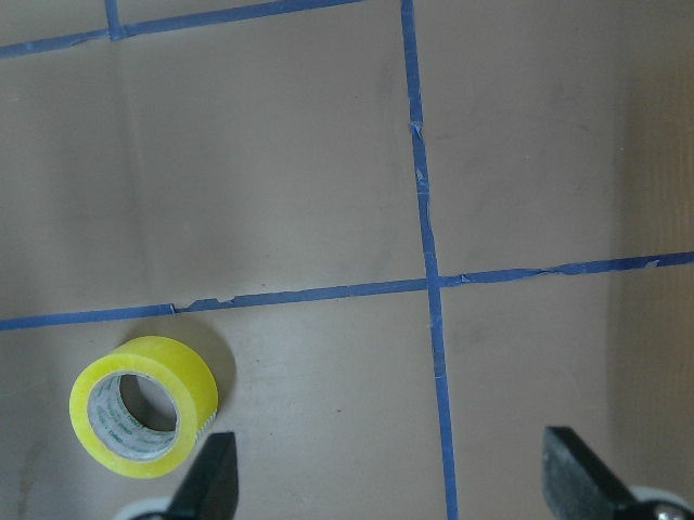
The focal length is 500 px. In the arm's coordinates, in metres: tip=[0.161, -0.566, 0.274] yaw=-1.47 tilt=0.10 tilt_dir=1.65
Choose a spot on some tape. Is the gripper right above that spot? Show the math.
Tape: pixel (133, 450)
Where the gripper would land: (394, 299)
Gap right in the image ≈ -0.226 m
Gap up in the image ≈ -0.126 m
Image right, in the arm's axes = (cos(yaw), sin(yaw)) = (cos(-1.47), sin(-1.47)) = (0.101, -0.995)
Image up, in the arm's axes = (-sin(yaw), cos(yaw)) = (0.995, 0.101)
Move = gap right * image right + gap up * image up = -0.226 * (0.101, -0.995) + (-0.126) * (0.995, 0.101) = (-0.148, 0.212) m
Target = tip + move = (0.161, -0.566) + (-0.148, 0.212) = (0.013, -0.354) m
Distance to move = sqrt((-0.148)^2 + 0.212^2) = 0.259 m
Lined up (within 0.02 m)? 0.259 >= 0.02, so no
